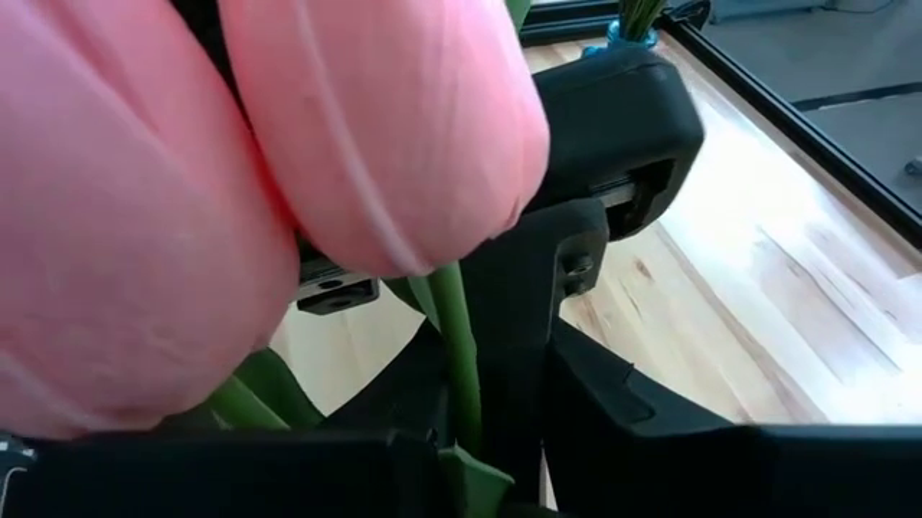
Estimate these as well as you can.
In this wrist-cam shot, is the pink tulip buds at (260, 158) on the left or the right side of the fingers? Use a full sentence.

To center on the pink tulip buds at (260, 158), the arm must translate left.

